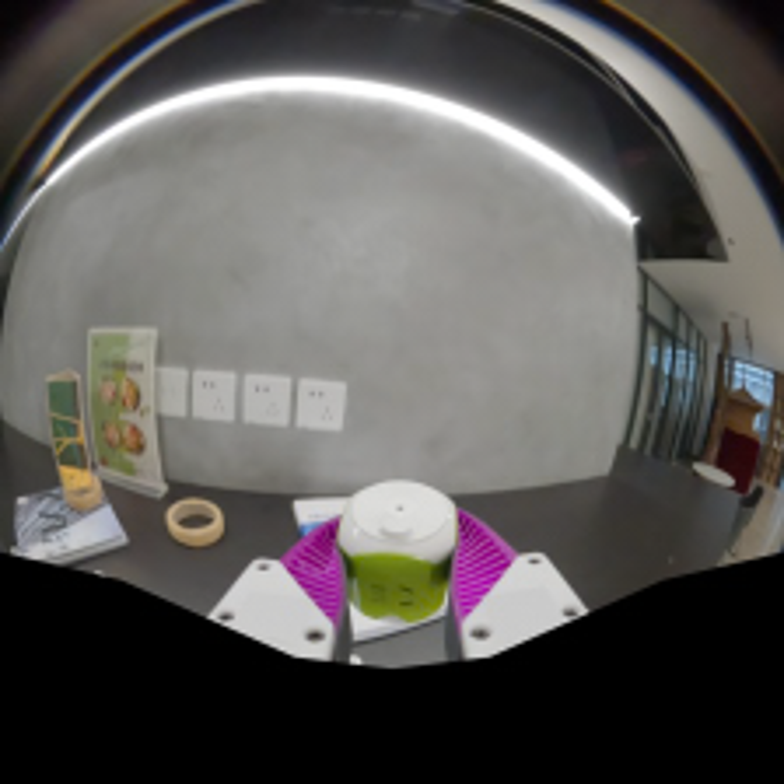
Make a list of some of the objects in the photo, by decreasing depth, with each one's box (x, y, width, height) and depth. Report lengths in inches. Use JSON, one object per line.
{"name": "white wall socket", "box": [298, 378, 48, 52], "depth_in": 21.4}
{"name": "white wall socket", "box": [242, 374, 48, 53], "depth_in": 20.3}
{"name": "white wall socket", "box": [192, 371, 46, 53], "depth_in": 19.2}
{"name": "white paper", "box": [294, 497, 154, 147], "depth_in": 18.7}
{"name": "white wall socket", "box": [154, 368, 35, 48], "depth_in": 18.0}
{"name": "beige tape roll", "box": [164, 497, 60, 49], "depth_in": 13.9}

